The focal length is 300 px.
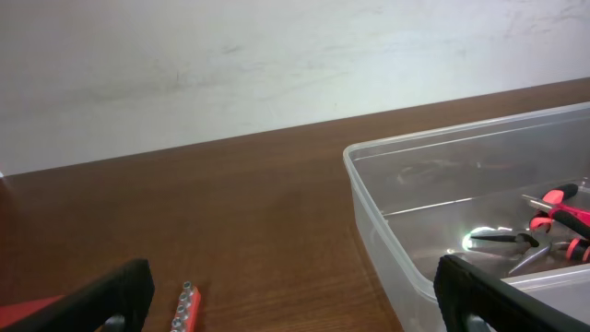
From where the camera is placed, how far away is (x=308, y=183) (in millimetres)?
445

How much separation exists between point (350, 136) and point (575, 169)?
1.032 feet

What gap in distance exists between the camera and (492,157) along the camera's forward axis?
337mm

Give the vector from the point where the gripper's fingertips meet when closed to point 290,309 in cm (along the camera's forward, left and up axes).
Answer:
(17.7, 0.4, -9.7)

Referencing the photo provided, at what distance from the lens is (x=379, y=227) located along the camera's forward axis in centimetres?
20.8

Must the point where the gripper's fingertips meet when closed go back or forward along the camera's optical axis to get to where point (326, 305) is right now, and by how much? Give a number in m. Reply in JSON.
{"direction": "forward", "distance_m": 0.176}

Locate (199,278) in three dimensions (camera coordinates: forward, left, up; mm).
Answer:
(318, 103, -120)

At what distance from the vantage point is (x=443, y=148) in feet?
1.062

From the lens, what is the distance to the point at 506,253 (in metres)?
0.292

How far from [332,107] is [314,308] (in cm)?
44.0

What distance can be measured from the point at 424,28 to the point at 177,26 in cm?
46.0

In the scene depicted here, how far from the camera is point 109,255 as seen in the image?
0.367m

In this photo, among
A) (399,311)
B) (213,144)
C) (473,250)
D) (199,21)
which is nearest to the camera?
(399,311)

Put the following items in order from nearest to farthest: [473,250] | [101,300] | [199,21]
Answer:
1. [101,300]
2. [473,250]
3. [199,21]

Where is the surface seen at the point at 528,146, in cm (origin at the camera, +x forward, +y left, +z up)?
(33.4, -26.2, 2.3)

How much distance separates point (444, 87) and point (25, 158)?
878 mm

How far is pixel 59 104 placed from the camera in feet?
1.844

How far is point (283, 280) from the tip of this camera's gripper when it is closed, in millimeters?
222

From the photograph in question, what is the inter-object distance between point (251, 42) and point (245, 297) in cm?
44.2

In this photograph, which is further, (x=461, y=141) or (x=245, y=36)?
(x=245, y=36)

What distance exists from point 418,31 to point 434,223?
40.8 cm

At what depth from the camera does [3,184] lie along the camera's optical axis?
58.4 cm

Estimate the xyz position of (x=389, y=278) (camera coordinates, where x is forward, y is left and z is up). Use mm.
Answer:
(239, -74, -89)

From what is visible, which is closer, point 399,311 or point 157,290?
point 399,311

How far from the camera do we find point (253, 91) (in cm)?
59.2

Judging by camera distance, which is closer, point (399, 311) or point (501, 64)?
point (399, 311)

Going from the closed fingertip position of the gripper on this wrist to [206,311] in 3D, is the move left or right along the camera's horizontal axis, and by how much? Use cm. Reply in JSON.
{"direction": "left", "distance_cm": 8.4}
